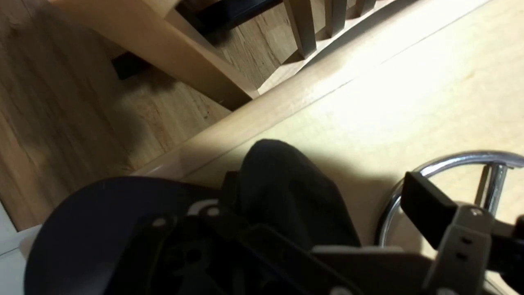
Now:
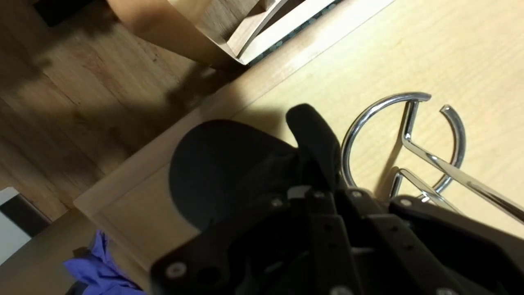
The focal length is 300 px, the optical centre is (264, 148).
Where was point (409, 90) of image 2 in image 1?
[490, 148]
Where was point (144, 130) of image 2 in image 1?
hidden
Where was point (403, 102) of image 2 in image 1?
[478, 166]
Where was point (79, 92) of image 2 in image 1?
[132, 140]
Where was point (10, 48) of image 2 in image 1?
[86, 96]
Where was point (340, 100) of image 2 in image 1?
[374, 152]
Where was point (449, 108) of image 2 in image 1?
out of view
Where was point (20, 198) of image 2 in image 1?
hidden
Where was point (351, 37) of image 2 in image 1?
[394, 63]
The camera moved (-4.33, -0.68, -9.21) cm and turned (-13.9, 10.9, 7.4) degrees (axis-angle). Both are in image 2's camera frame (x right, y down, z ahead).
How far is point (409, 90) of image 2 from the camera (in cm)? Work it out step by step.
In image 1: (490, 148)
Lens distortion: small
Without the rotation = (490, 148) rotated by (13.9, -10.9, -7.4) degrees = (411, 54)
Parallax in y = 54 − 90 = -36 px
Pixels from centre = 54 − 148 = -94 px
Depth = (focal length × move down − pixels from centre × move ahead) / parallax = (300 × (-0.68) − (-94) × (-9.21)) / (-36) = (-204 − 865.74) / (-36) = -1069.74 / (-36) = 29.7 cm
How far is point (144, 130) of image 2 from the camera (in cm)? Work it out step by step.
In image 1: hidden, so can't triangulate
Estimated depth ≈ 107.1 cm
